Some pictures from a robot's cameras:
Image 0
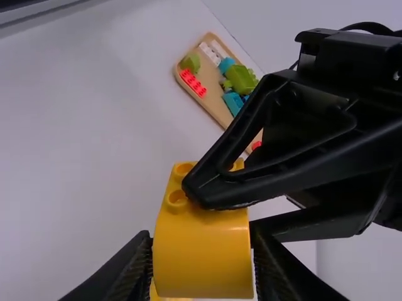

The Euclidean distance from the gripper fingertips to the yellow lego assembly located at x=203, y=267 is 2 cm.
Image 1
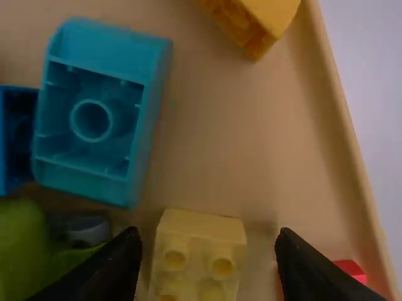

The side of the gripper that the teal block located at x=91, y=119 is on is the left.
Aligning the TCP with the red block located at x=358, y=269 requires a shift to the right.
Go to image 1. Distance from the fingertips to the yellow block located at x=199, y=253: 1 cm.
